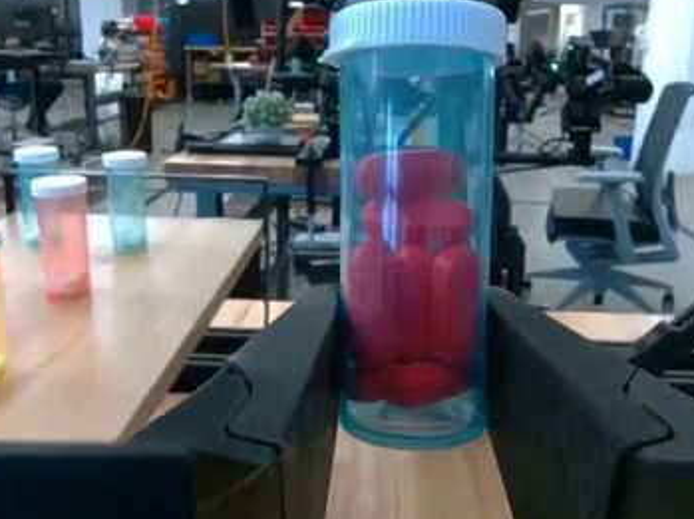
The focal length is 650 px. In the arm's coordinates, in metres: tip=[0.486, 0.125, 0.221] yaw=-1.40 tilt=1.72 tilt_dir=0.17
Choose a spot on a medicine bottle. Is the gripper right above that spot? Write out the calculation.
Medicine bottle: pixel (412, 221)
Where the gripper would land: below the image
Gap right in the image ≈ -0.002 m
Gap up in the image ≈ -0.013 m (measured parallel to the ground, though from here the point appears above the landing spot)
Image right, in the arm's axes = (cos(yaw), sin(yaw)) = (cos(-1.40), sin(-1.40)) = (0.170, -0.985)
Image up, in the arm's axes = (-sin(yaw), cos(yaw)) = (0.985, 0.170)
Move = gap right × image right + gap up × image up = -0.002 × (0.170, -0.985) + (-0.013) × (0.985, 0.170) = (-0.013, 0.000) m
New position = tip + move = (0.486, 0.125) + (-0.013, 0.000) = (0.473, 0.125) m
Length of the move = √((-0.013)² + 0.000²) = 0.013 m
Lined up (within 0.02 m)? 0.013 < 0.02, so yes
